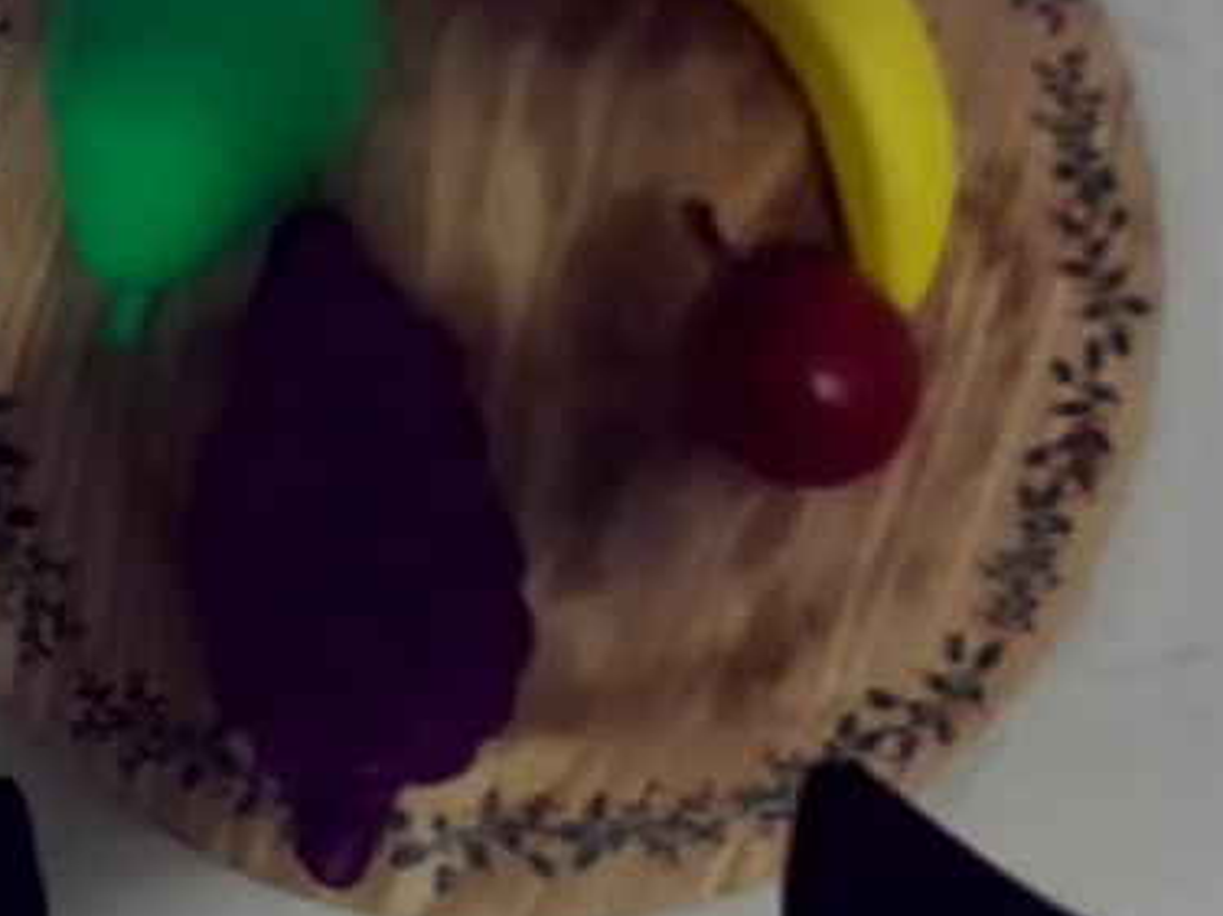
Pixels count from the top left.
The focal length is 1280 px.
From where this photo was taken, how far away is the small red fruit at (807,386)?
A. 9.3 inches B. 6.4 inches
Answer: A
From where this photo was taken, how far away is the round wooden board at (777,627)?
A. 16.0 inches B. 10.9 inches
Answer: B
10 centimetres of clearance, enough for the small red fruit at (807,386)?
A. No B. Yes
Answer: B
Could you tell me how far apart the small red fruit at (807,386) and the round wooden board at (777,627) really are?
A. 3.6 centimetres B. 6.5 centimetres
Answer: B
